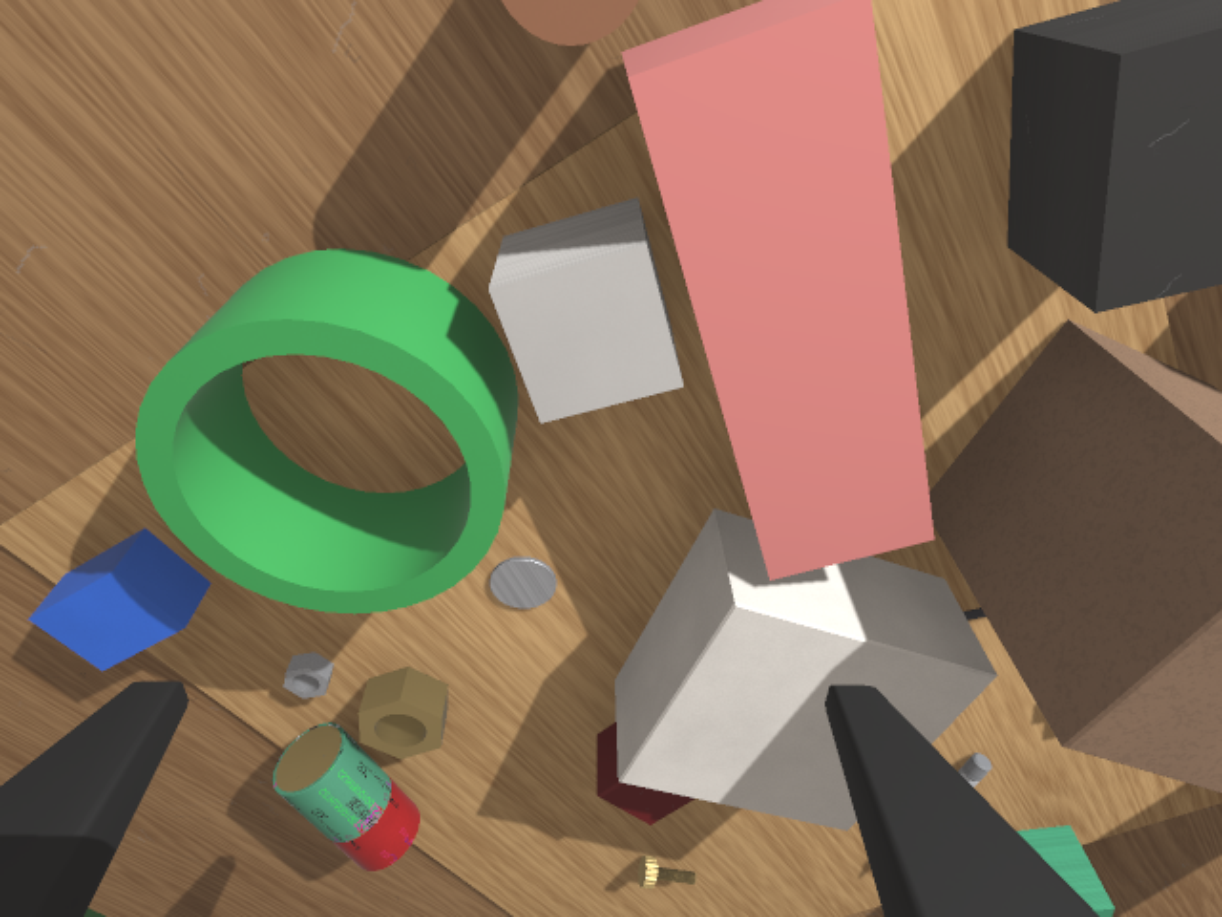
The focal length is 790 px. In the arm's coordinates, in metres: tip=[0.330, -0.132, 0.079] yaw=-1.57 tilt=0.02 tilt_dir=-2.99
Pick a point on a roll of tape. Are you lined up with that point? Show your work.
Roll of tape: pixel (296, 509)
Going straight down, the gripper lands at: (544, 368)
Gap right in the image ≈ -0.080 m
Gap up in the image ≈ -0.061 m
Image right, in the arm's axes = (cos(yaw), sin(yaw)) = (cos(-1.57), sin(-1.57)) = (0.001, -1.000)
Image up, in the arm's axes = (-sin(yaw), cos(yaw)) = (1.000, 0.001)
Move = gap right * image right + gap up * image up = -0.080 * (0.001, -1.000) + (-0.061) * (1.000, 0.001) = (-0.061, 0.080) m
Target = tip + move = (0.330, -0.132) + (-0.061, 0.080) = (0.269, -0.052) m
Distance to move = sqrt((-0.061)^2 + 0.080^2) = 0.101 m
Lined up (within 0.02 m)? 0.101 >= 0.02, so no
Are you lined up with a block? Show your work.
Block: pixel (585, 312)
Going straight down, the gripper lands at: (544, 368)
Gap right in the image ≈ 0.010 m
Gap up in the image ≈ 0.016 m
Image right, in the arm's axes = (cos(yaw), sin(yaw)) = (cos(-1.57), sin(-1.57)) = (0.001, -1.000)
Image up, in the arm's axes = (-sin(yaw), cos(yaw)) = (1.000, 0.001)
Move = gap right * image right + gap up * image up = 0.010 * (0.001, -1.000) + 0.016 * (1.000, 0.001) = (0.016, -0.010) m
Target = tip + move = (0.330, -0.132) + (0.016, -0.010) = (0.346, -0.142) m
Distance to move = sqrt(0.016^2 + (-0.010)^2) = 0.019 m
Lined up (within 0.02 m)? 0.019 < 0.02, so yes
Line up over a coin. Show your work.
Coin: pixel (524, 581)
Going straight down, the gripper lands at: (544, 368)
Gap right in the image ≈ -0.011 m
Gap up in the image ≈ -0.107 m
Image right, in the arm's axes = (cos(yaw), sin(yaw)) = (cos(-1.57), sin(-1.57)) = (0.001, -1.000)
Image up, in the arm's axes = (-sin(yaw), cos(yaw)) = (1.000, 0.001)
Move = gap right * image right + gap up * image up = -0.011 * (0.001, -1.000) + (-0.107) * (1.000, 0.001) = (-0.107, 0.011) m
Target = tip + move = (0.330, -0.132) + (-0.107, 0.011) = (0.223, -0.121) m
Distance to move = sqrt((-0.107)^2 + 0.011^2) = 0.108 m
Lined up to begin with (within 0.02 m)? 0.108 >= 0.02, so no
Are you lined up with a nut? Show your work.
Nut: pixel (403, 698)
Going straight down, the gripper lands at: (544, 368)
Gap right in the image ≈ -0.057 m
Gap up in the image ≈ -0.155 m
Image right, in the arm's axes = (cos(yaw), sin(yaw)) = (cos(-1.57), sin(-1.57)) = (0.001, -1.000)
Image up, in the arm's axes = (-sin(yaw), cos(yaw)) = (1.000, 0.001)
Move = gap right * image right + gap up * image up = -0.057 * (0.001, -1.000) + (-0.155) * (1.000, 0.001) = (-0.155, 0.057) m
Target = tip + move = (0.330, -0.132) + (-0.155, 0.057) = (0.175, -0.075) m
Distance to move = sqrt((-0.155)^2 + 0.057^2) = 0.165 m
Lined up (within 0.02 m)? 0.165 >= 0.02, so no
